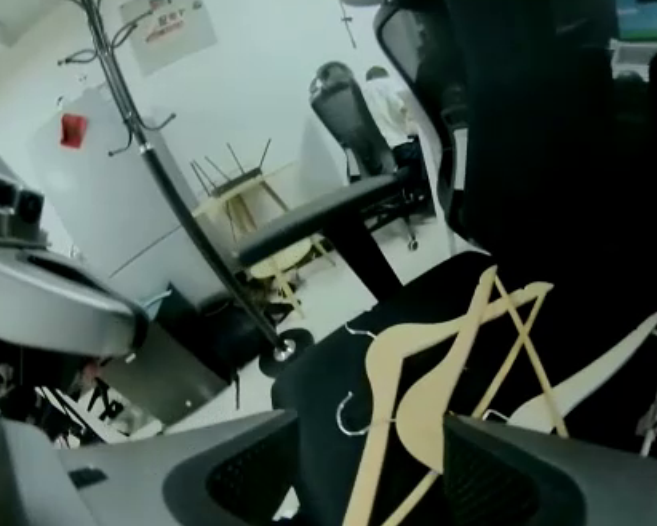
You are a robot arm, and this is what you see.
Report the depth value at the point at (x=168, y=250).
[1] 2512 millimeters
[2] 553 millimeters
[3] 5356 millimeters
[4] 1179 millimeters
4
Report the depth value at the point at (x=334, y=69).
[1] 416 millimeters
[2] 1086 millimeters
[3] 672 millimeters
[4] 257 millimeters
2
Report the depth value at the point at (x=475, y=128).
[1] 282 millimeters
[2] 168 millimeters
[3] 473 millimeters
1
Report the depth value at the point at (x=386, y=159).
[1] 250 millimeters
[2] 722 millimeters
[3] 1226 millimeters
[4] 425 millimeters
3
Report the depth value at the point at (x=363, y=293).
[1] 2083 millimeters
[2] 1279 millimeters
2
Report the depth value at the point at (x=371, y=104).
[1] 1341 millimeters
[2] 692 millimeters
1
